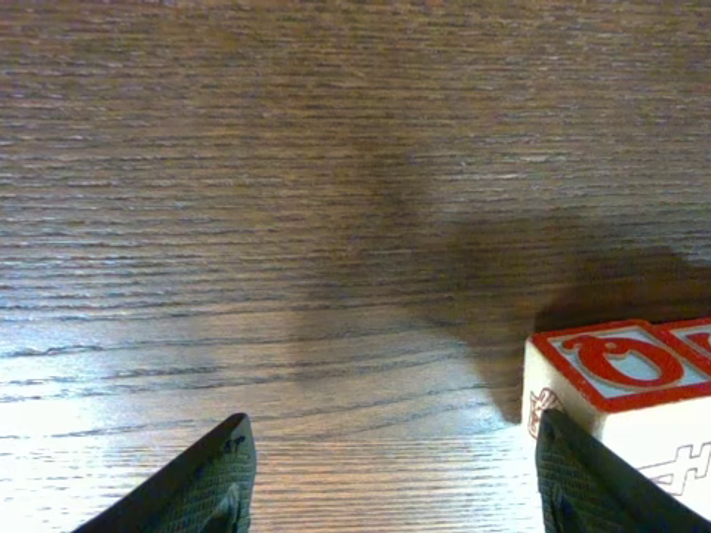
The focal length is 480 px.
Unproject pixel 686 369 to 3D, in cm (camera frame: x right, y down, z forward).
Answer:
(6.4, 2.0, 8.7)

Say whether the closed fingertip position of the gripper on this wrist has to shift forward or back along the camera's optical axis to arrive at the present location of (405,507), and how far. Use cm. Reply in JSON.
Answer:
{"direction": "forward", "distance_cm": 2.8}

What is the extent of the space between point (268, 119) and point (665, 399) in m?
0.088

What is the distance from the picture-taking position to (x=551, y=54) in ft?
0.294

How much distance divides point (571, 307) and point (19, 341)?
4.68 inches

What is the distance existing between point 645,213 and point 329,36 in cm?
7.6

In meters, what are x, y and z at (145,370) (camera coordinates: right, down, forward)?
(-0.045, 0.023, 0.108)

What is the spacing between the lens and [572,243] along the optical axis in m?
0.101

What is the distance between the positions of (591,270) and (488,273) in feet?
0.079

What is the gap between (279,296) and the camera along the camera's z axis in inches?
4.10

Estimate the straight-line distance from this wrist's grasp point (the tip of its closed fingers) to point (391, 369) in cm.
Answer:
1.8

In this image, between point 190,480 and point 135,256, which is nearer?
point 190,480

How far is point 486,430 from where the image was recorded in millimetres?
116

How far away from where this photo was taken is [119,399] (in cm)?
11.1

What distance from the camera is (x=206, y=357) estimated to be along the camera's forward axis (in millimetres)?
108

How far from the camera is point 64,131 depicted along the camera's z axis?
0.093 metres

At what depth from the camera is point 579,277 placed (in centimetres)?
10.4

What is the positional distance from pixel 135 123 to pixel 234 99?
19 millimetres

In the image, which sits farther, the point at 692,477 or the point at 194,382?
the point at 194,382

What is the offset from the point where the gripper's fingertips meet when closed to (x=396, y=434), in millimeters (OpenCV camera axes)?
(2, 7, 21)

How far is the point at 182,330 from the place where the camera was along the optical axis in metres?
0.106

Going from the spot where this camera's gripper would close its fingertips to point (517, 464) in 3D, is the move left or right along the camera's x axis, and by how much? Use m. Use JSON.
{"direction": "right", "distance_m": 0.034}

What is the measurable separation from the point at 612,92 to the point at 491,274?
4.4 cm

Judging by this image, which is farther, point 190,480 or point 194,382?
point 194,382

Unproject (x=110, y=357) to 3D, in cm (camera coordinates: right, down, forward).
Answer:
(-5.2, 1.9, 10.7)
